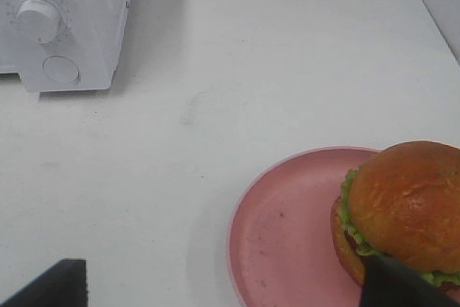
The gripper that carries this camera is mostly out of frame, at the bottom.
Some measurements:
**Question:** Report fingertip-to-burger at 422,201 range.
A. 67 cm B. 38 cm C. 21 cm D. 12 cm
**Answer:** C. 21 cm

**Question:** How far ahead of the fingertips is the pink plate at 289,262, measured along the gripper's pointing direction?
A. 5 cm B. 3 cm C. 11 cm D. 23 cm
**Answer:** D. 23 cm

**Question:** Does the end effector have to travel left to line up with the pink plate at 289,262?
A. No B. Yes
**Answer:** A. No

